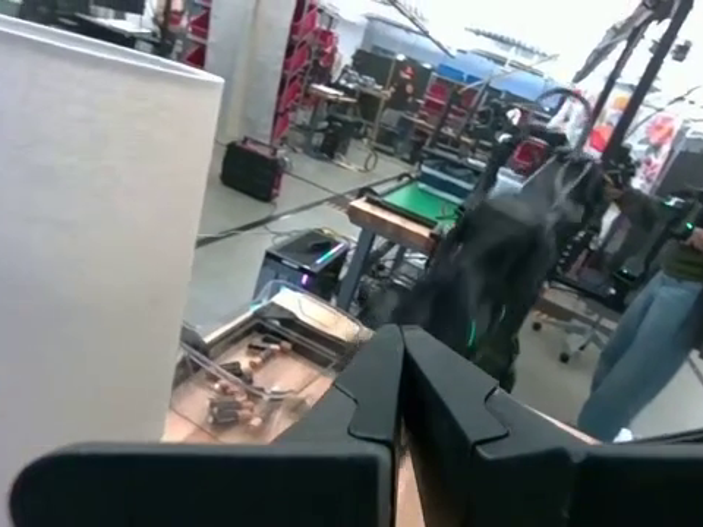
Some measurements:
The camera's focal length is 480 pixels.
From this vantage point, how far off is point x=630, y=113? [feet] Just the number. 5.0
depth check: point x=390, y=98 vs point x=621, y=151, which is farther point x=390, y=98
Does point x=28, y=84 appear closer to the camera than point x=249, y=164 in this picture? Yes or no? yes
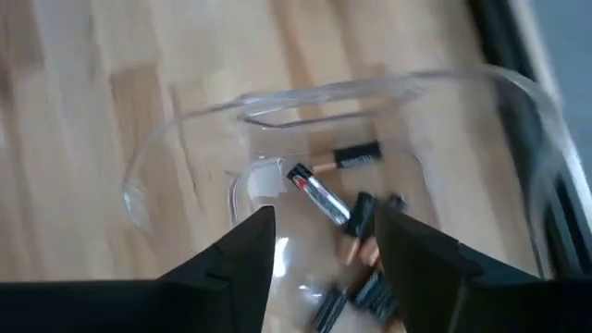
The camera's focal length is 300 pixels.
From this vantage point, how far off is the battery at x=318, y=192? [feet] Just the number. 0.7
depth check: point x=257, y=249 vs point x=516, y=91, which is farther point x=516, y=91
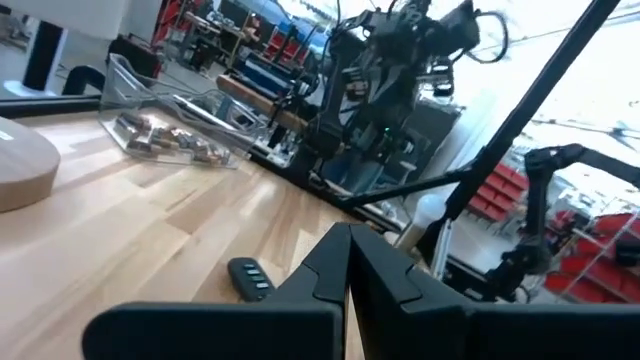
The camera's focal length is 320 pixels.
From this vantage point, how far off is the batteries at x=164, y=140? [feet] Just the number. 1.9
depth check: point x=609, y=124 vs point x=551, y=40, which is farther point x=551, y=40
